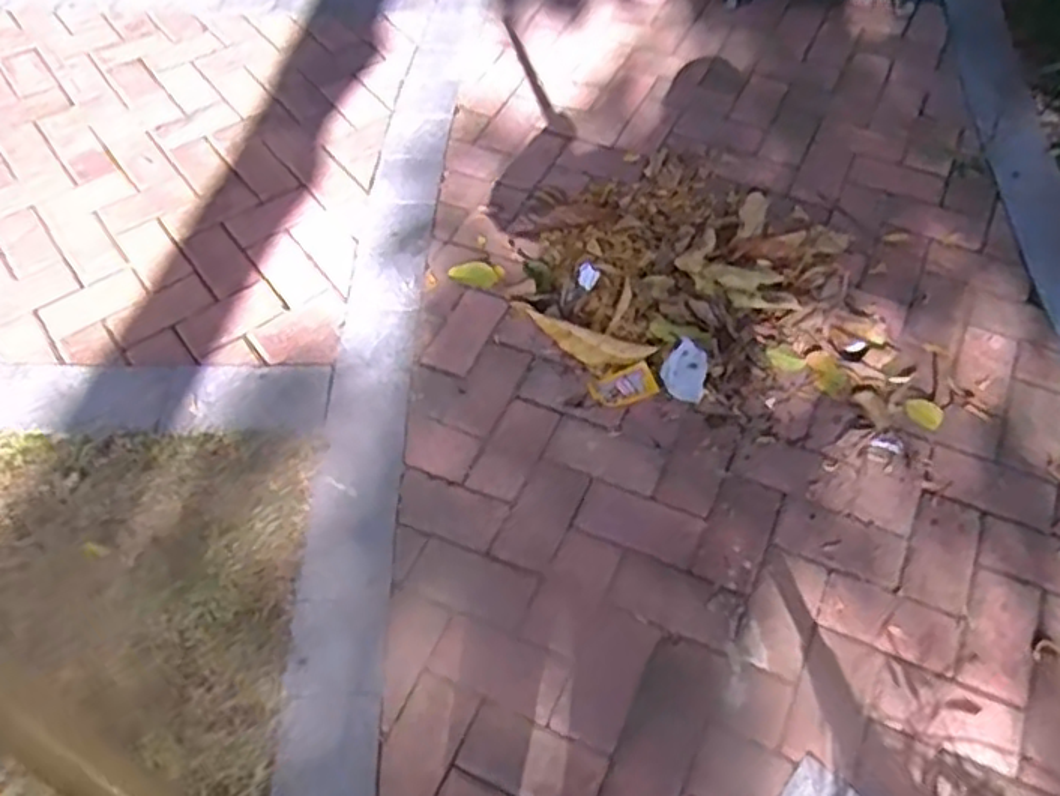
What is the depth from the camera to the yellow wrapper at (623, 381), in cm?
151.1
